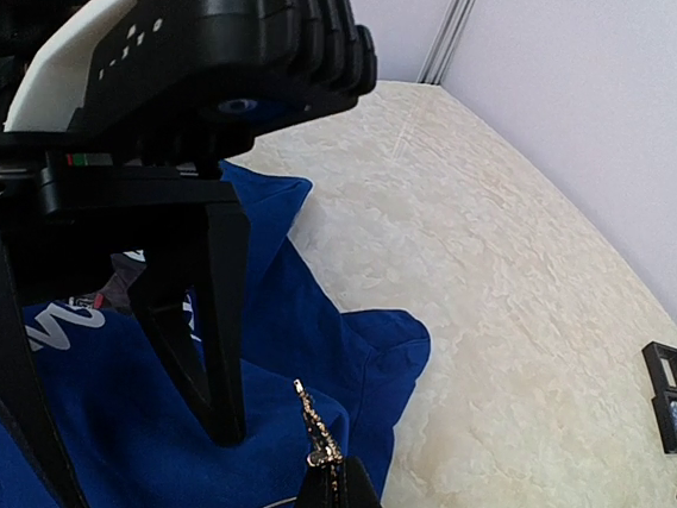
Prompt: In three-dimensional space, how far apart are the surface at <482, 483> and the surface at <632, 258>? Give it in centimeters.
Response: Approximately 49.5 cm.

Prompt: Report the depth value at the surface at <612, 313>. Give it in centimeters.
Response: Somewhere near 42.8 cm.

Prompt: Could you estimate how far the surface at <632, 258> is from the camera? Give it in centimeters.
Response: Its depth is about 53.4 cm.

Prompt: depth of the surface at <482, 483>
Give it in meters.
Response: I'd estimate 0.245 m.

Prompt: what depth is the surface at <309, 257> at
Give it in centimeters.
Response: Somewhere near 34.6 cm.

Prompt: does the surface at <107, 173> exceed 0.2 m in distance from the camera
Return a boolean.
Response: false

